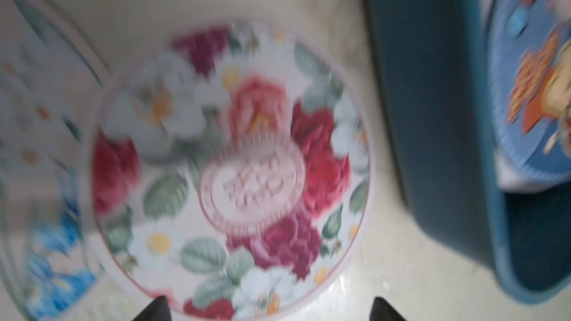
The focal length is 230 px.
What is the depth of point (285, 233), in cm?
14.8
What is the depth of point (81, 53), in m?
0.10
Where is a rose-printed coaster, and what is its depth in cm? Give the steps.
Location: (228, 158)
Edge pixels: (91, 202), (371, 143)
Size in pixels = √((371 - 91)² + (202 - 143)²) = 286 px
True size ≈ 16.4 cm
Depth = focal length · true size / size in pixels = 230 · 16.4 / 286 = 13.2 cm
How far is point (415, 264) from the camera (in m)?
0.19
